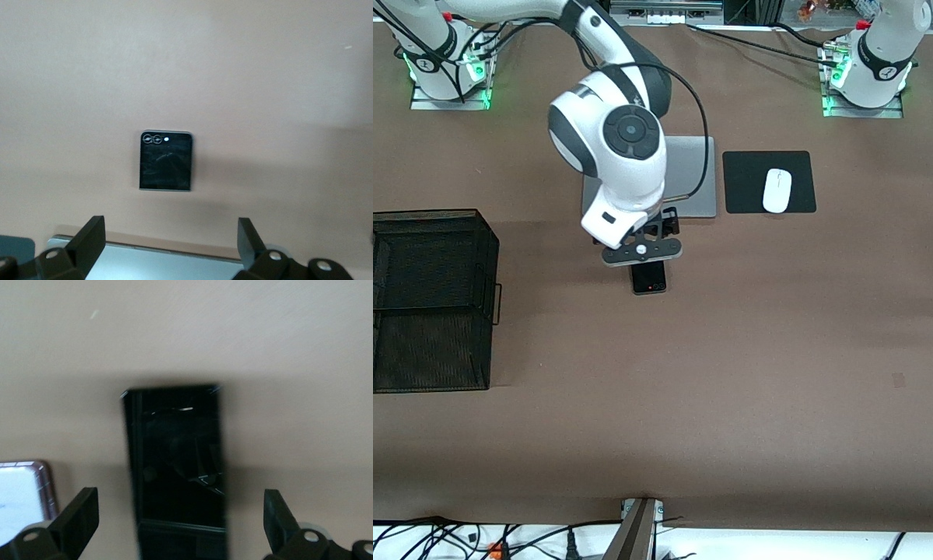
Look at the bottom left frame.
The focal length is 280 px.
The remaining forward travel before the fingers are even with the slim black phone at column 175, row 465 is 35 mm.
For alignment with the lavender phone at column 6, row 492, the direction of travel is left.
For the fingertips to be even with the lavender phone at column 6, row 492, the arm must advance 50 mm.
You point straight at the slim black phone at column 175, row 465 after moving 6 mm left and 5 mm up.
